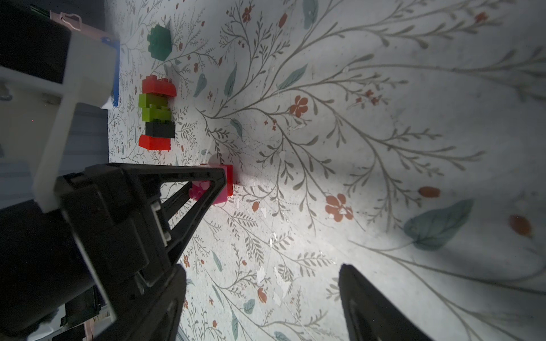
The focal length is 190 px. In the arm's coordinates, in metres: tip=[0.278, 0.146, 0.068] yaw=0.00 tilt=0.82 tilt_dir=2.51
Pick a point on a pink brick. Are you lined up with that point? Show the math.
Pink brick: pixel (220, 197)
Where the gripper would land, going straight down: (320, 239)
Offset right in the picture ≈ -0.094 m
Offset up in the picture ≈ 0.021 m
Picture right, in the arm's axes = (cos(yaw), sin(yaw)) = (cos(0.00), sin(0.00)) = (1.000, 0.000)
Picture up, in the arm's axes = (-sin(yaw), cos(yaw)) = (0.000, 1.000)
Move = offset right * picture right + offset up * picture up = -0.094 * (1.000, 0.000) + 0.021 * (0.000, 1.000) = (-0.094, 0.021) m
Target = tip + move = (0.278, 0.146) + (-0.094, 0.021) = (0.184, 0.167) m
Distance to move = sqrt((-0.094)^2 + 0.021^2) = 0.096 m
Lined up (within 0.02 m)? 0.096 >= 0.02, so no
